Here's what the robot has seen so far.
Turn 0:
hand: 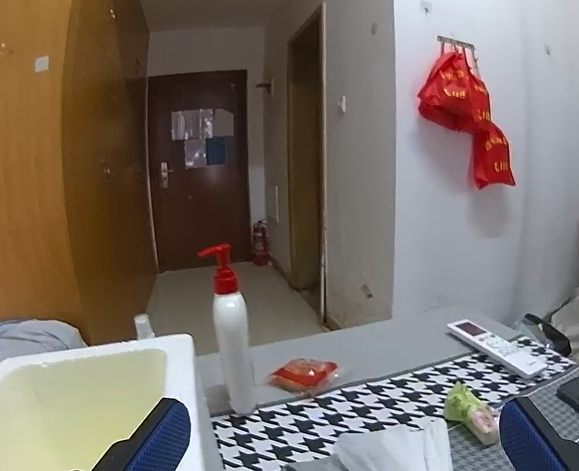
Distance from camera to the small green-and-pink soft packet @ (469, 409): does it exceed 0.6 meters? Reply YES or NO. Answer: NO
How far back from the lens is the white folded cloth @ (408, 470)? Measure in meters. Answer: It's about 0.27 meters away.
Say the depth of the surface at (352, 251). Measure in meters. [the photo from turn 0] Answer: The camera is 1.90 meters from the surface at (352, 251).
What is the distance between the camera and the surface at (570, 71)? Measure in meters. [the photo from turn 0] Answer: 1.58 meters.
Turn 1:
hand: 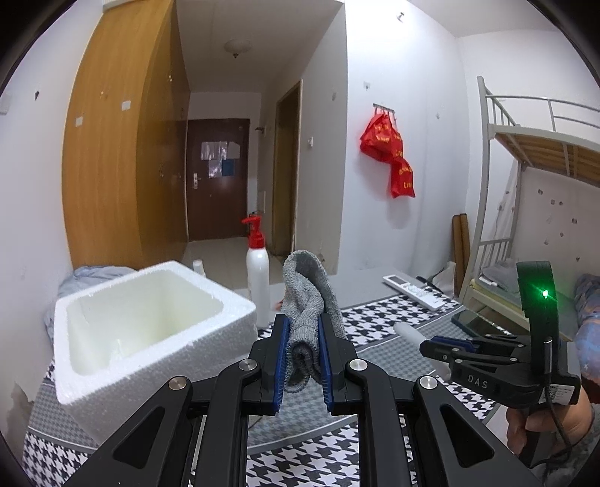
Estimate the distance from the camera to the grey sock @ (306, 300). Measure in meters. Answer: It's about 0.12 meters away.
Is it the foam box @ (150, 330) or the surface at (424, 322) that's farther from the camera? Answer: Farther: the surface at (424, 322)
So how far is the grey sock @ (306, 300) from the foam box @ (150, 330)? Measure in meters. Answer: It's about 0.24 meters.
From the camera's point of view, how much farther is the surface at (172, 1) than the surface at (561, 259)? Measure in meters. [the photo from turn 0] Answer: Depth difference is 0.99 meters.
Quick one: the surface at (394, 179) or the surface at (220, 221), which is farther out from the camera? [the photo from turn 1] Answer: That's the surface at (220, 221).
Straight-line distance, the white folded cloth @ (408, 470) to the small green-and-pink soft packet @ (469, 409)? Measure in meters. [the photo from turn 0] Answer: It comes to 0.11 meters.
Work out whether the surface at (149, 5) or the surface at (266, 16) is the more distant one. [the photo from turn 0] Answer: Probably the surface at (266, 16).
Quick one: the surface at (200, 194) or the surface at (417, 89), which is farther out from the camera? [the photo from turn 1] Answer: The surface at (200, 194) lies farther out.
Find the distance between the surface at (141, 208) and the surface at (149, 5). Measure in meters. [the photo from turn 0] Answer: Estimated: 1.85 meters.
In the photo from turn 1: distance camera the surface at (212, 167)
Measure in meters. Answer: About 3.31 meters.
